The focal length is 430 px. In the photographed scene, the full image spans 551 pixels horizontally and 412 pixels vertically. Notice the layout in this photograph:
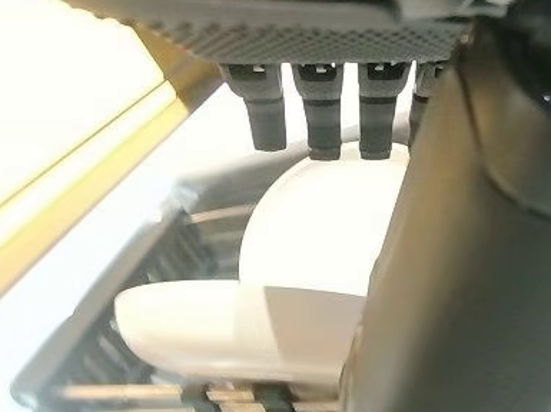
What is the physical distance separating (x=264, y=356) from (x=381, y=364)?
0.376 feet

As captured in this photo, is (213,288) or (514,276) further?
(213,288)

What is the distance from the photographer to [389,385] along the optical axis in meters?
0.081

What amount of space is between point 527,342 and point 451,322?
1.2cm

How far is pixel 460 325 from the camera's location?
65mm

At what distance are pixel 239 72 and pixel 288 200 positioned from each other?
11.82 inches

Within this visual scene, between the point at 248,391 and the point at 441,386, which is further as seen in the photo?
the point at 248,391

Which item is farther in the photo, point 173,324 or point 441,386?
point 173,324

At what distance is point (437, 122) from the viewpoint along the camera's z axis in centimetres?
5.9

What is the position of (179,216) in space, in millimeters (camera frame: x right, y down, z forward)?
(-110, 12, 547)

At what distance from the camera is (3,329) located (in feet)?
1.439

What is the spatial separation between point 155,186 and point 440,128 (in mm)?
543

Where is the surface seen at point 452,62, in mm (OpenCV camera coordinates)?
(25, -20, 58)

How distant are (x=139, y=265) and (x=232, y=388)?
0.243 meters

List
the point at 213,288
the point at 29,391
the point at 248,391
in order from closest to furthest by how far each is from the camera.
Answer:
the point at 213,288
the point at 248,391
the point at 29,391

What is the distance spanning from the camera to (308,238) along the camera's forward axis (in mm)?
399

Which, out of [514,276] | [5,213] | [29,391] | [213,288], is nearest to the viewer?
[514,276]

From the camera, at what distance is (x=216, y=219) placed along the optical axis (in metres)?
0.550

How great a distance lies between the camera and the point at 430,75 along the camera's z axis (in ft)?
0.352

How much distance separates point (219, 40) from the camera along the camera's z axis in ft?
0.262

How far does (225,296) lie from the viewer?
0.195 meters

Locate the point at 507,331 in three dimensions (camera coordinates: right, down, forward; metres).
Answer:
(0.035, 0.019, 0.062)

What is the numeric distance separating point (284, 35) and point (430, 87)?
0.056 m
